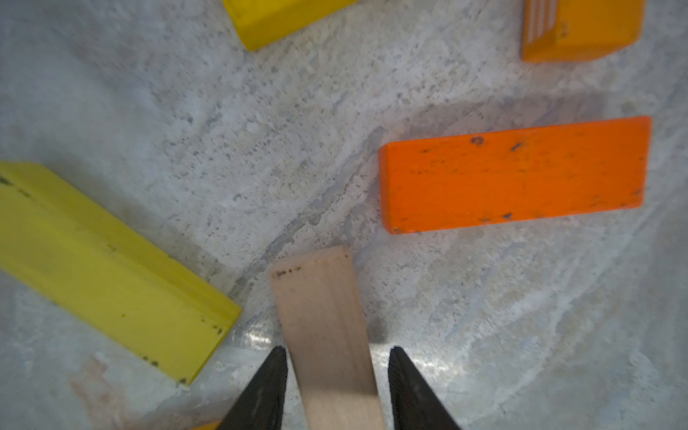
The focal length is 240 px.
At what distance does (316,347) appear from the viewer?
0.281 feet

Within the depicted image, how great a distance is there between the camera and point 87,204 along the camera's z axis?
85mm

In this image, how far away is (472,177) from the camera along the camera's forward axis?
8.2cm

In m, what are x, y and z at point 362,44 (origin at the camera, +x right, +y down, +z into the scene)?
(0.006, -0.056, 0.087)

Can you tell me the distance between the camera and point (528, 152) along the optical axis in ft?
0.27

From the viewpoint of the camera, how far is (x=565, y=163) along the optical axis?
8.3 cm

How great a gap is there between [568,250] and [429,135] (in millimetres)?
74

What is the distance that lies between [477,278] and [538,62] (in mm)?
79

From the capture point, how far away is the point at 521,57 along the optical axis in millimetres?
90

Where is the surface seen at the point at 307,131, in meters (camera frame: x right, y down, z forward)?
(-0.014, -0.029, 0.090)

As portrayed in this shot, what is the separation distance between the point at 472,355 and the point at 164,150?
14.7cm

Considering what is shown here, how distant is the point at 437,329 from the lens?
104mm

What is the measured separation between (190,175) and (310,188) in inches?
1.77

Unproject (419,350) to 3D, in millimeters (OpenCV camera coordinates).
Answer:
(32, 55, 105)

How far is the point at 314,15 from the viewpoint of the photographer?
0.262ft

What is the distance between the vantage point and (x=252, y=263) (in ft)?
0.32

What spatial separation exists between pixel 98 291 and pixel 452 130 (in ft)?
0.45

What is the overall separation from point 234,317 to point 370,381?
0.06 meters
